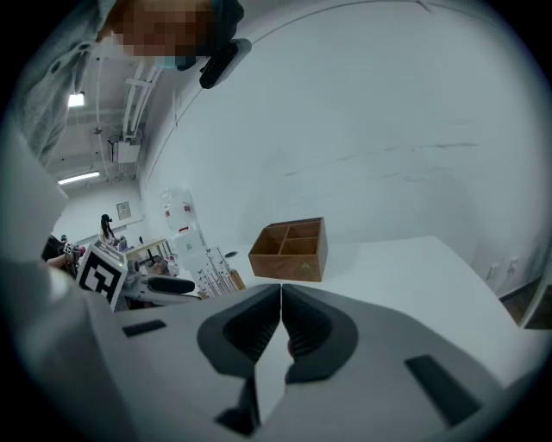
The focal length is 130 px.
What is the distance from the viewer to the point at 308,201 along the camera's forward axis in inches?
25.55

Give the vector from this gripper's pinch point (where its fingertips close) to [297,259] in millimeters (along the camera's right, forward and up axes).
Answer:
(53, 187, -39)

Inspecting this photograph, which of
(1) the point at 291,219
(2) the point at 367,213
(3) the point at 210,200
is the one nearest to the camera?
(2) the point at 367,213

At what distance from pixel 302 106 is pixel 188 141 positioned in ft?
3.76

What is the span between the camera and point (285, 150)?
0.64 metres

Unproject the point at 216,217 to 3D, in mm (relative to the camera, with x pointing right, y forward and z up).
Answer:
(-520, 1046, 23)

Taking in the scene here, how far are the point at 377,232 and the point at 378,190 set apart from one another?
195 mm

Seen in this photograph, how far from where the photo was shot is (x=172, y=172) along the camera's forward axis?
4.391ft

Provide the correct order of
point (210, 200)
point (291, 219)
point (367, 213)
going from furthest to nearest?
point (210, 200)
point (291, 219)
point (367, 213)

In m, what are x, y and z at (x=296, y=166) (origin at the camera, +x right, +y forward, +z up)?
(0.097, 0.632, 0.273)

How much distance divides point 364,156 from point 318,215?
0.35 metres

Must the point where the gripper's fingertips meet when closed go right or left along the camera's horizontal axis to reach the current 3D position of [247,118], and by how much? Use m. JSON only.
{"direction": "left", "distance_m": 0.176}

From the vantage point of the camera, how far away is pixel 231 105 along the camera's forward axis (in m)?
0.71

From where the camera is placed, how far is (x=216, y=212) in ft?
3.39

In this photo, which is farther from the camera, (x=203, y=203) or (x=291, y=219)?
(x=203, y=203)

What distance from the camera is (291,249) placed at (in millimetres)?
359

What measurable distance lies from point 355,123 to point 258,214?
71.6 centimetres

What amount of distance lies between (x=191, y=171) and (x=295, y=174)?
1.05 meters

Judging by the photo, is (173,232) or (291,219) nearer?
(291,219)

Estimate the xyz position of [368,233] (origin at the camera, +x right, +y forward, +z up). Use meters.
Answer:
(0.433, 0.541, -0.065)

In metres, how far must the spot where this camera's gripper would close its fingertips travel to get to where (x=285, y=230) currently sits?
0.31

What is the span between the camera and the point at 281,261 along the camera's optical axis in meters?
0.31

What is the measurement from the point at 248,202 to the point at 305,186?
0.39m

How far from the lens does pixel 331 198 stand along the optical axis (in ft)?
1.93

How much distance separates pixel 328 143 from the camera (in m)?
0.53

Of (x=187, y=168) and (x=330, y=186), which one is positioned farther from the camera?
(x=187, y=168)

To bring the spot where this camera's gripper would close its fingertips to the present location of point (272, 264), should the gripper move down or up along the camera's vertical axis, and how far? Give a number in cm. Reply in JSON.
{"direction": "down", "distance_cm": 6.4}
